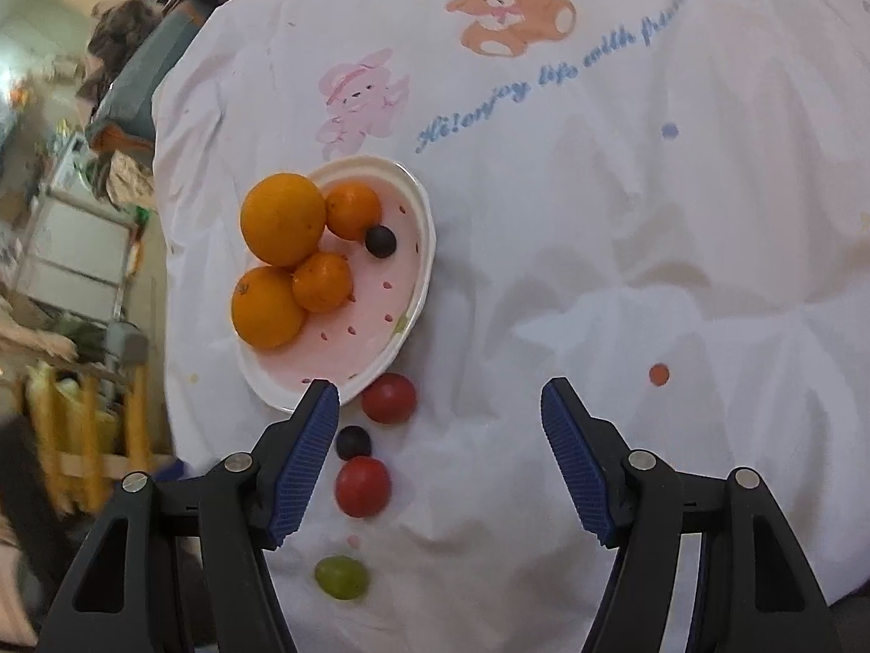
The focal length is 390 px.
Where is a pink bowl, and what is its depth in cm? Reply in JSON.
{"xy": [393, 334], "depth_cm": 23.1}
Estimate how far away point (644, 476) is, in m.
0.07
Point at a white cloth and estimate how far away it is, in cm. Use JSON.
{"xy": [643, 216], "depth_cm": 18.5}
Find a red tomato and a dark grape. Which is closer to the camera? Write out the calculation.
Red tomato: at (388, 398), depth: about 21.5 cm
Dark grape: at (380, 241), depth: about 26.6 cm
Compare the depths: 21.5 < 26.6
Closer: red tomato
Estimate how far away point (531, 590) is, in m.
0.14
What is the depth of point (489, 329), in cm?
20.7
